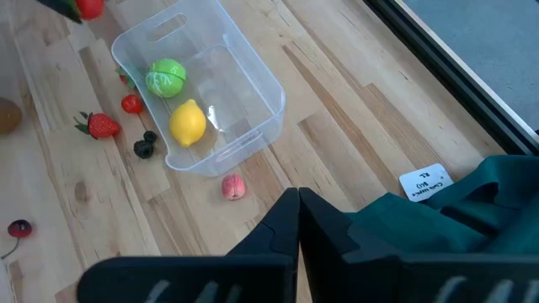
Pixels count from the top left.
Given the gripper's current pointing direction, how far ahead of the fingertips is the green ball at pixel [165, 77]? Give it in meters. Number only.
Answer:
0.277
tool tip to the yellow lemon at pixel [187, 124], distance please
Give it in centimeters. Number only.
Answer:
26.2
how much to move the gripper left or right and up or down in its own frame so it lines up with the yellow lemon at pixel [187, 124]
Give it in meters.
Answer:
0.116 to the left, 0.030 down
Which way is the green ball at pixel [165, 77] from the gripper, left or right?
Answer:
left
